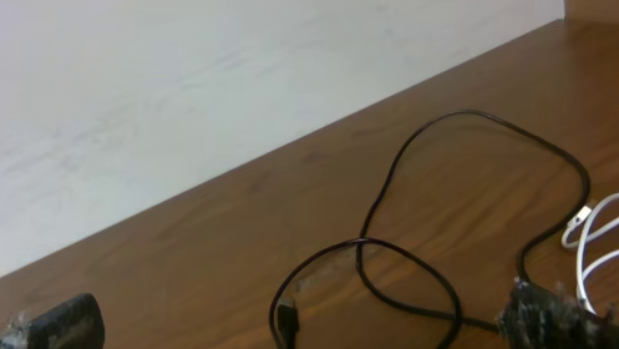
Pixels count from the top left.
How do the spot at (204, 13) and the spot at (421, 335) compare, which is closer to the camera?
The spot at (421, 335)
Relative to the camera, is the spot at (532, 291) nearer than the spot at (272, 95)? (yes/no)
Yes
Measure the straight-line distance from the spot at (421, 335) to the spot at (272, 95). Answer in inches.
About 15.7in
Distance from camera to the spot at (340, 33): does it exceed 54in? (yes/no)
No
